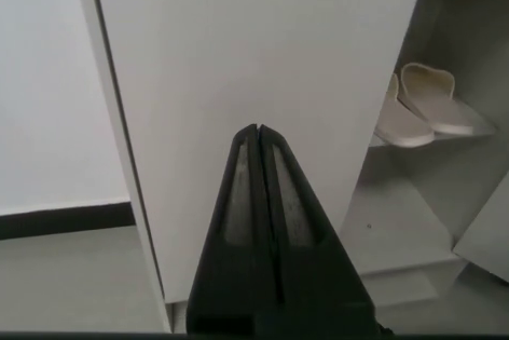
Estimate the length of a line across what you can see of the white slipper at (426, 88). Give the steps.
Real size ~ 14.1 cm
Edge pixels: (402, 68), (472, 127)
Size in pixels = sqrt((472 - 402)**2 + (127 - 68)**2) = 92 px
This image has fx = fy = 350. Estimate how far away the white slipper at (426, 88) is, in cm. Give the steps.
Distance from the camera = focal length * real size / size in pixels = 350 * 14.1 / 92 = 53.6 cm
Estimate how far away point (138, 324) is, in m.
0.653
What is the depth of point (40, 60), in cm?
57.0
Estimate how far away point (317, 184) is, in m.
0.441
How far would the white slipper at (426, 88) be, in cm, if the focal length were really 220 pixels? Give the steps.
Distance from the camera = focal length * real size / size in pixels = 220 * 14.1 / 92 = 33.7 cm
